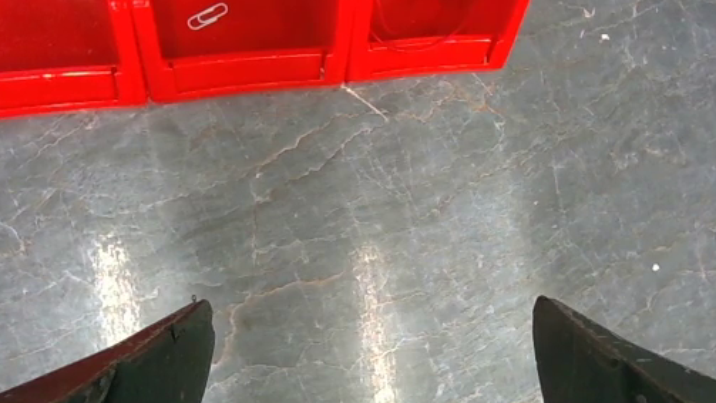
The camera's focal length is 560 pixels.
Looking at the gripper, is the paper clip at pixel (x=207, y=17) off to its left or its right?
left
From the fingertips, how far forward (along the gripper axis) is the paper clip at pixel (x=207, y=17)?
approx. 10.3in
